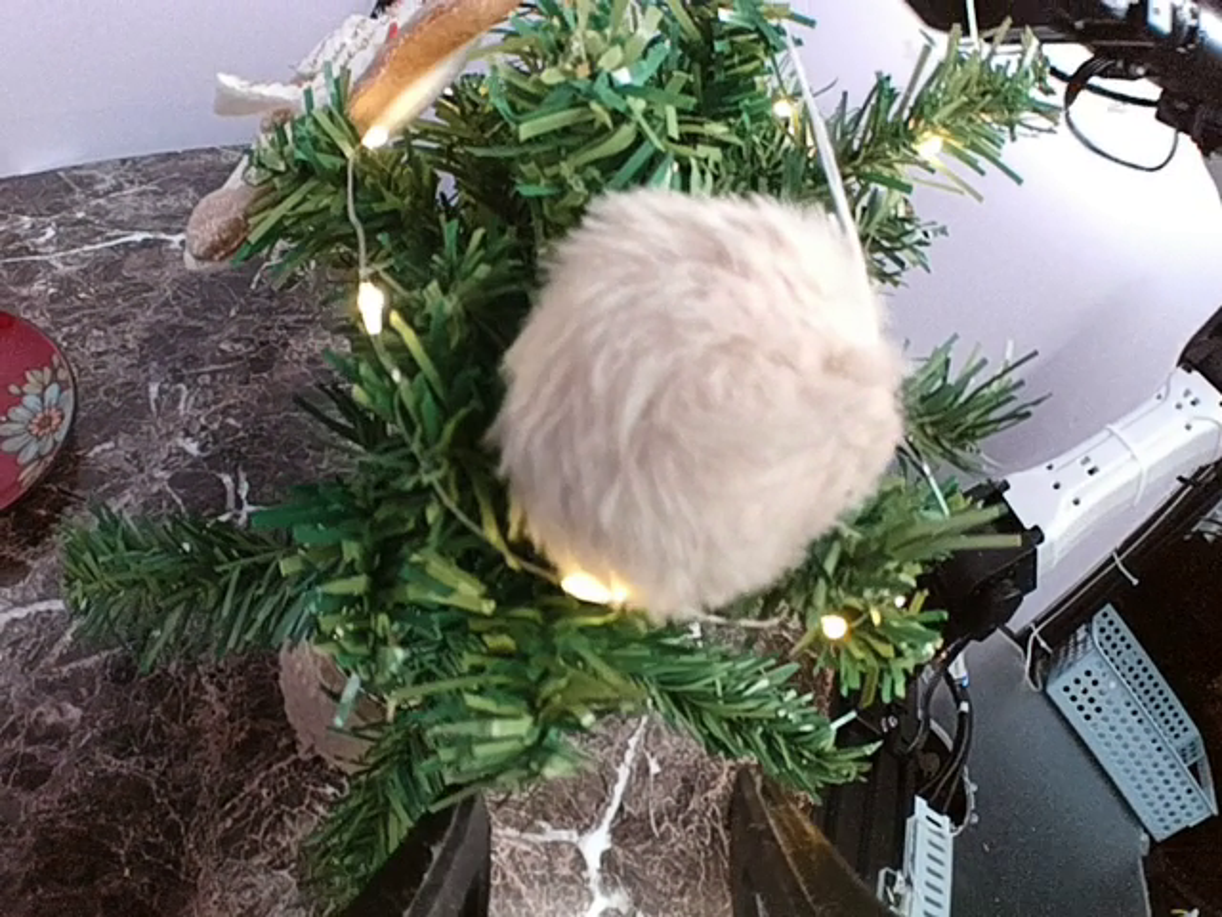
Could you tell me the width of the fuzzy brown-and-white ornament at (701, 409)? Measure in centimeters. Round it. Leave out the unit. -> 4
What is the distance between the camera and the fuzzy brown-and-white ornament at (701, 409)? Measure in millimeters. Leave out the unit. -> 59
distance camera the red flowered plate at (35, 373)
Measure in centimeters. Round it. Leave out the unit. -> 24
